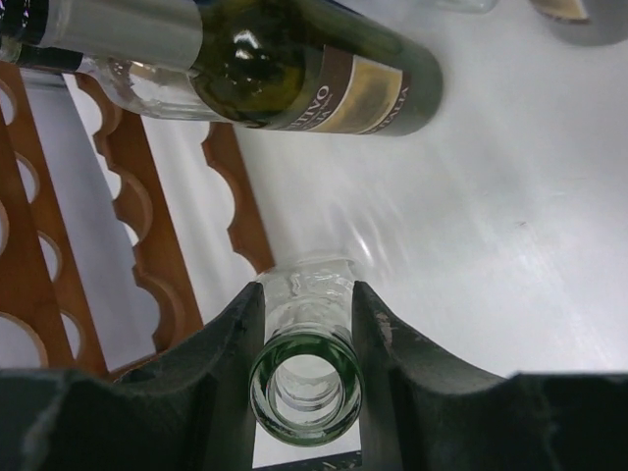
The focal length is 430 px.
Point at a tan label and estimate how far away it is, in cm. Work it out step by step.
Position in the image: (357, 102)
Edges: (338, 133), (363, 57)
Size in the image = sqrt((363 - 338)**2 + (133 - 57)**2) = 80 px
Real size ~ 4.6 cm
Distance from the camera = focal length * real size / size in the image = 430 * 4.6 / 80 = 24.7 cm
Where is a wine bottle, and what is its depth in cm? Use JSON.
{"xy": [296, 68], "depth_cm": 19.3}
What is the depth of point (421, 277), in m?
0.372
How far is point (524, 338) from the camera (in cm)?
32.9
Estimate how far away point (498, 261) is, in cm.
33.1
